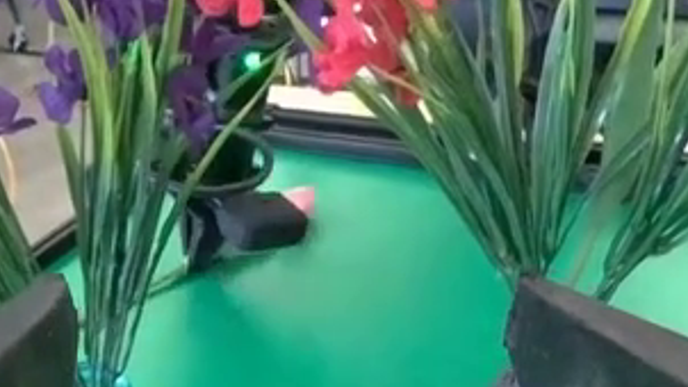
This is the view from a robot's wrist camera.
When you look at this picture and think about how far things are from the camera, which would you say is nearer, the surface at (199,121) or the surface at (187,385)?
(A) the surface at (187,385)
(B) the surface at (199,121)
Answer: (B)
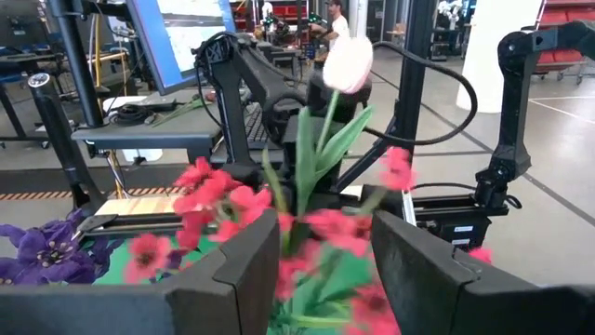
When you look at this picture and think about how far things are from the camera, which would you say is nearer, the surface at (163,202) or the surface at (494,92)?
(A) the surface at (494,92)
(B) the surface at (163,202)
Answer: (B)
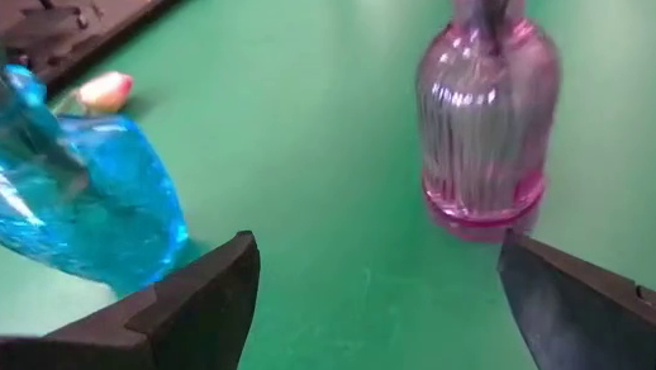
When you look at this picture and think about how far things are from the camera, which would you say is nearer, the surface at (479,278) or the surface at (226,162)?
(A) the surface at (226,162)
(B) the surface at (479,278)
Answer: (B)
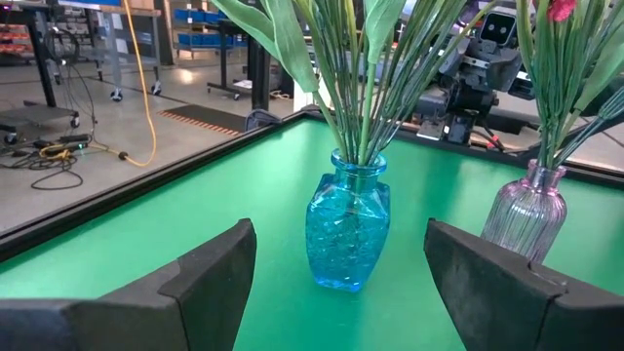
When you look at this picture and think about how far things are from the camera, which would you say is nearer, the surface at (578,163) or the surface at (48,173)?
(A) the surface at (578,163)
(B) the surface at (48,173)
Answer: (A)
